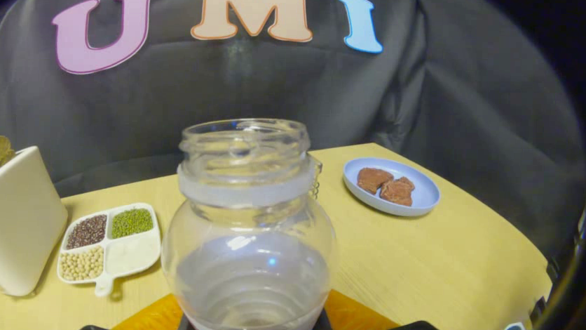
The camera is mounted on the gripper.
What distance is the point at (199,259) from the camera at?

About 65 mm.

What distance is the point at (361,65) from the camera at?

About 682 mm.

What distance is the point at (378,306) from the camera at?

About 177 mm.

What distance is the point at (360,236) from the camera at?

About 293 mm.

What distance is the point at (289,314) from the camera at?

About 64 mm.

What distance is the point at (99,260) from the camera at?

About 166 mm.

